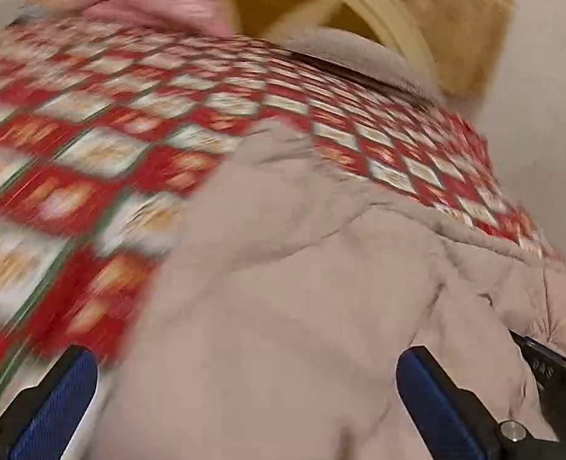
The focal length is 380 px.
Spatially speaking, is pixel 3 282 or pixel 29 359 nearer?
pixel 29 359

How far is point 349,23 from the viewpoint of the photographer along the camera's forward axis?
4.858ft

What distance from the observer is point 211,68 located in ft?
2.760

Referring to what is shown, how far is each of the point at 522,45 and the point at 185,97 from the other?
1779mm

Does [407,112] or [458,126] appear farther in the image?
[458,126]

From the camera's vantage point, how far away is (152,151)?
41.6 cm

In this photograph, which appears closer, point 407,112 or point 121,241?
point 121,241

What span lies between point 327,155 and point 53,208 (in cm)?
40.4

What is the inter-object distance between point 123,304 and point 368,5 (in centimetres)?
164.4

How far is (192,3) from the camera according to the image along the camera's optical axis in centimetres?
114.0

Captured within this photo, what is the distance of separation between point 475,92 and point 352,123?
1.227 meters

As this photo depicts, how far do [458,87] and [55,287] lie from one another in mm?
1856

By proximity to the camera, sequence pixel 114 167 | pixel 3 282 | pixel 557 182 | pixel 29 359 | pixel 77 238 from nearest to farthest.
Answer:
pixel 29 359 → pixel 3 282 → pixel 77 238 → pixel 114 167 → pixel 557 182

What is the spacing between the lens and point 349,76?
130.8 cm

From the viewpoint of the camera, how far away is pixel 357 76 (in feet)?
4.299

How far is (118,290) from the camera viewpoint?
0.240 metres

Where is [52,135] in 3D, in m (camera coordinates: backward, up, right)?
(-0.379, 0.113, -0.264)

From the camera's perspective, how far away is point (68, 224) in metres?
0.275

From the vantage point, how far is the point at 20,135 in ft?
1.176

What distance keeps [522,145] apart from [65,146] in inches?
83.27

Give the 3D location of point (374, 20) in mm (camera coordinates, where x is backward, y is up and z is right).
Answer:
(-1464, 908, 413)

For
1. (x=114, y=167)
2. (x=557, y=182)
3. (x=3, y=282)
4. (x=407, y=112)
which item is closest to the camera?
(x=3, y=282)

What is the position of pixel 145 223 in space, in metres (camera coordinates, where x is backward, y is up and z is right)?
(-0.307, 0.006, -0.114)
